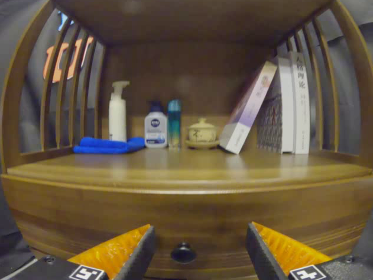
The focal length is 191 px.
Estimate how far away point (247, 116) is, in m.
0.392
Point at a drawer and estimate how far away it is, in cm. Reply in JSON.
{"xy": [193, 219], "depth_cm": 15.8}
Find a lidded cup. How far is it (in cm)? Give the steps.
Pixel: (203, 132)
Opposite edges: (188, 133), (217, 133)
Span in pixels = 217 - 188 = 29 px
True span: about 7.7 cm
Distance from the camera = focal length * true span / span in pixels = 191 * 7.7 / 29 = 50.7 cm
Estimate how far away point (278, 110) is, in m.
0.386
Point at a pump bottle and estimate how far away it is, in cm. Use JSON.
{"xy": [118, 111], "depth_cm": 46.8}
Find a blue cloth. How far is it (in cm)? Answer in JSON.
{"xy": [107, 146], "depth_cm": 37.6}
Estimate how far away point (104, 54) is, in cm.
47.4
